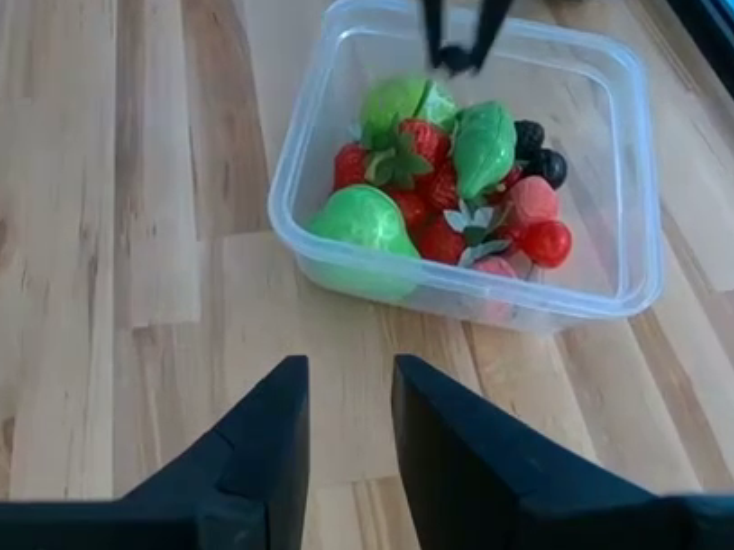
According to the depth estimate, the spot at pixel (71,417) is 24.9 cm from the camera.
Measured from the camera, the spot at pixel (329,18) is 31.0 cm away.
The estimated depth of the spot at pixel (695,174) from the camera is 38.5 cm.
